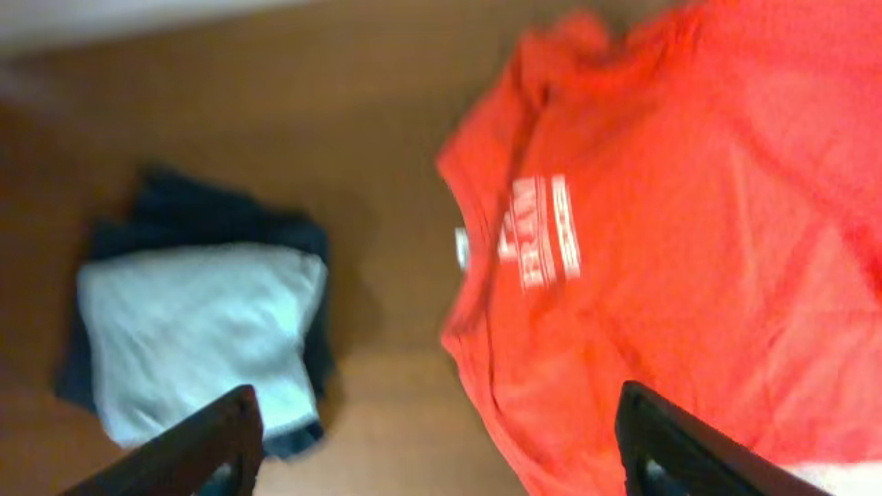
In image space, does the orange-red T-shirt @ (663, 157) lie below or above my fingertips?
above
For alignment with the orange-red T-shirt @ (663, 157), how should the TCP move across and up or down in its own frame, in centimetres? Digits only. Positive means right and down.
+22.2, +4.3
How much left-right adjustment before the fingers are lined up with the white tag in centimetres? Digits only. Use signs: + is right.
+1.9
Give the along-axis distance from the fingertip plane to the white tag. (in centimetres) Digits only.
35.5
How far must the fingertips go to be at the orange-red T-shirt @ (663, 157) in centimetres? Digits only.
43.7
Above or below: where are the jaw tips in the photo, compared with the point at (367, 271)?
below
